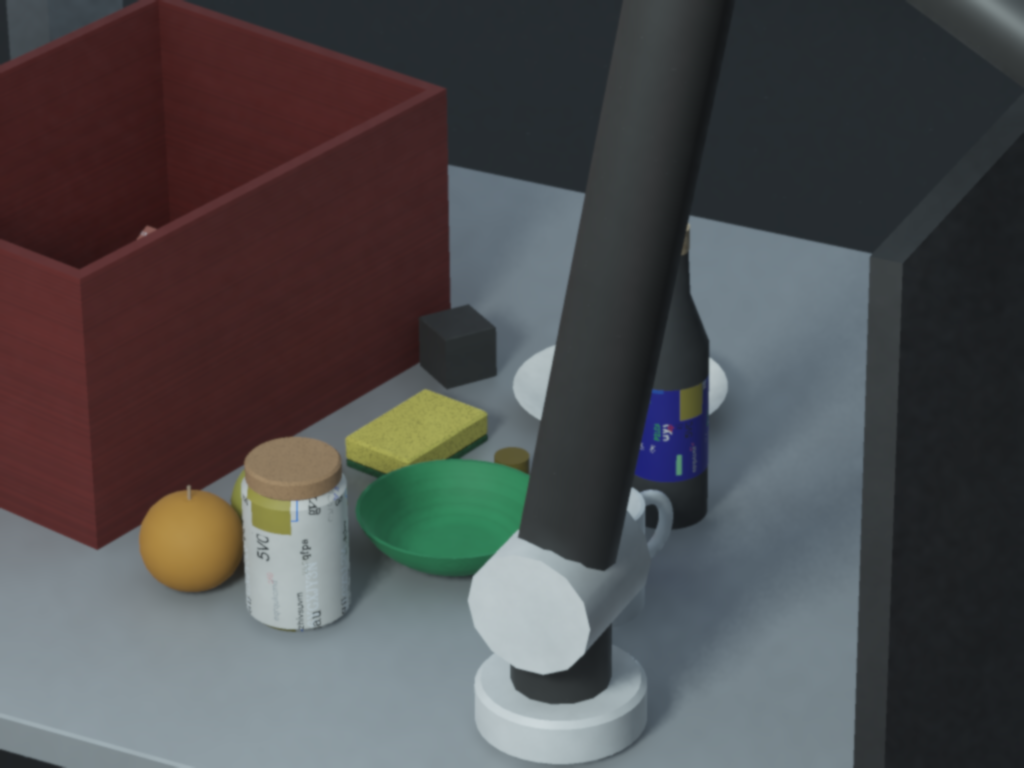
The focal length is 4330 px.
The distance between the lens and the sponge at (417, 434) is eleven feet.
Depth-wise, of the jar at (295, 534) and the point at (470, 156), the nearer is the jar at (295, 534).
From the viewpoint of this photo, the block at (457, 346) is eleven feet away.
